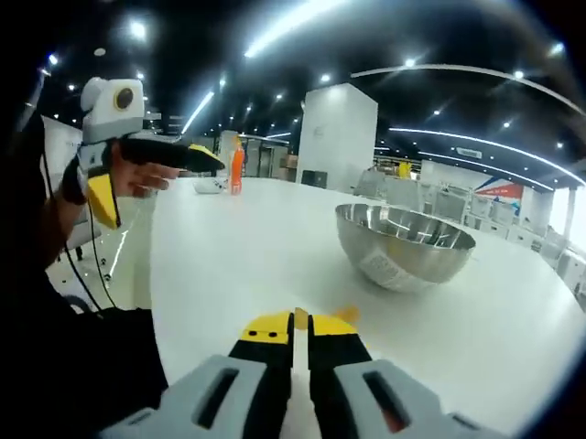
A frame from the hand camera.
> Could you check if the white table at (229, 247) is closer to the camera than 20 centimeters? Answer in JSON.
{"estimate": false}
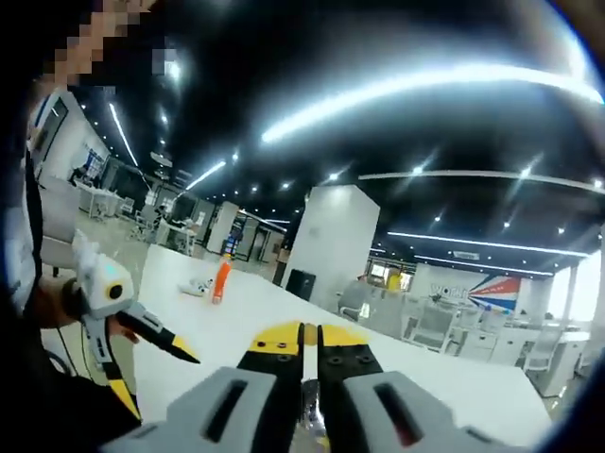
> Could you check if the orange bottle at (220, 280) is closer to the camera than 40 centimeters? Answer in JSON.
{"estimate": false}
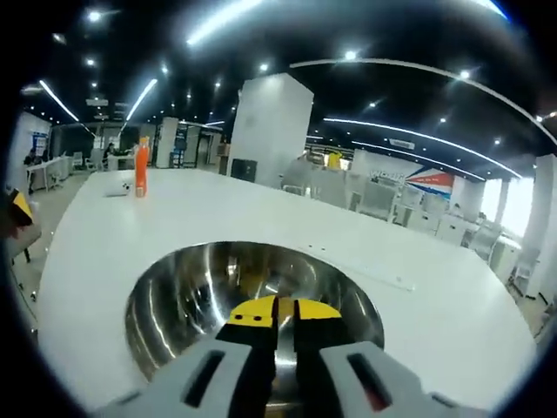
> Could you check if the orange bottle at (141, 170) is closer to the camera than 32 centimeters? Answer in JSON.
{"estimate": false}
